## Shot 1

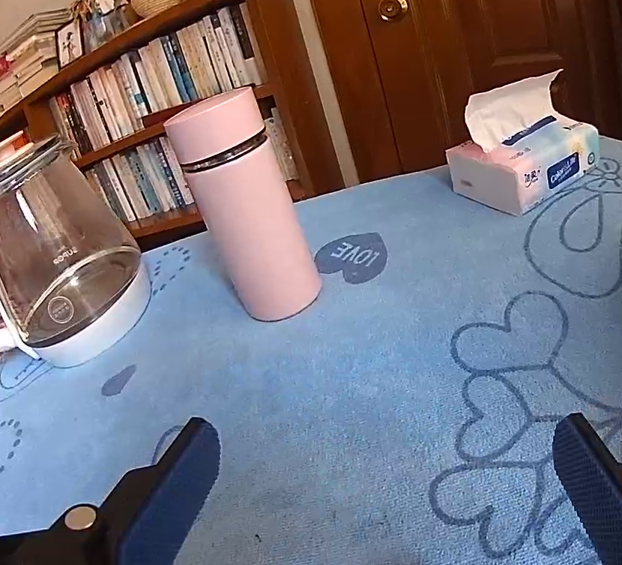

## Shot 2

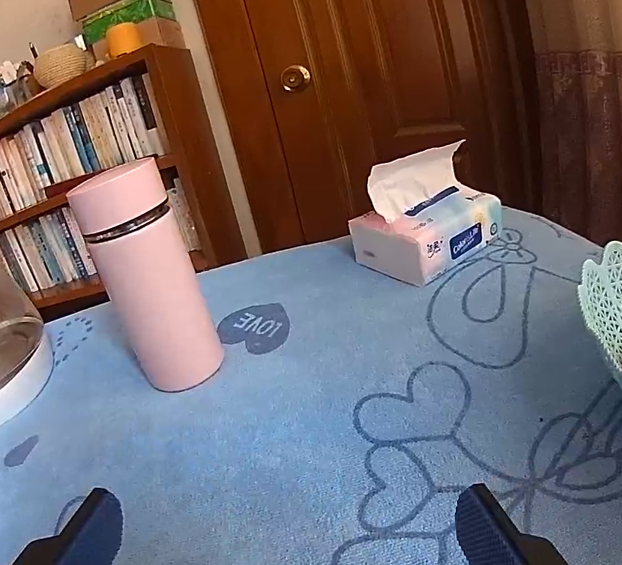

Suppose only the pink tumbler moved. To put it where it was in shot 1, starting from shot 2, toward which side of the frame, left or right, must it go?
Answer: right
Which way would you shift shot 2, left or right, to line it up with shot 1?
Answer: right
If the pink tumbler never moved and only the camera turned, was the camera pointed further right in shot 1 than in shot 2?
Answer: no
